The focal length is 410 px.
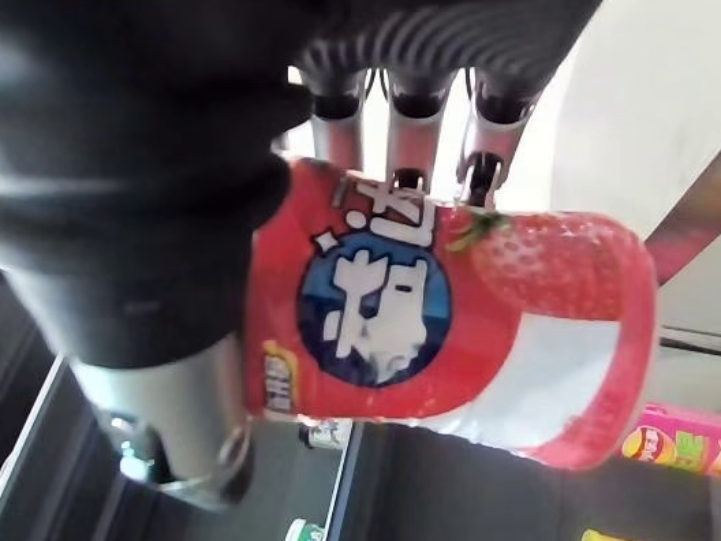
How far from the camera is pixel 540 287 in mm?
94

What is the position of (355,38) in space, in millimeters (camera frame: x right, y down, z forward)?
(-1, -42, 75)

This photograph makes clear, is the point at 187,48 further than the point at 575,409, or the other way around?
the point at 575,409

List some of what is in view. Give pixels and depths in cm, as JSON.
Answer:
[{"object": "red tub", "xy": [460, 321], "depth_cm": 9.1}]

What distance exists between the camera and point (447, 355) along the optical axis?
0.297 feet

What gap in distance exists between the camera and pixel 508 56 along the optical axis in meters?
0.083

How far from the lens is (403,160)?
145 mm

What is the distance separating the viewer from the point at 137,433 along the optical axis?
70mm

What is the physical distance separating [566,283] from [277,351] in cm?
6.5

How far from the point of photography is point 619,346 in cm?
9.1

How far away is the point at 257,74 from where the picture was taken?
0.052 metres

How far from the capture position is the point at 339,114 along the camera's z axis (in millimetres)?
132

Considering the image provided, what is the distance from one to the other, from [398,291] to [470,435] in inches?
1.54

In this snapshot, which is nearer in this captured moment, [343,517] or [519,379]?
[519,379]

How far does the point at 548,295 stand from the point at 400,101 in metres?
0.074

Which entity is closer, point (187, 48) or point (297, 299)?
point (187, 48)

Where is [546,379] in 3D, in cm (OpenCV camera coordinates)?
(4.1, 2.4, 9.3)
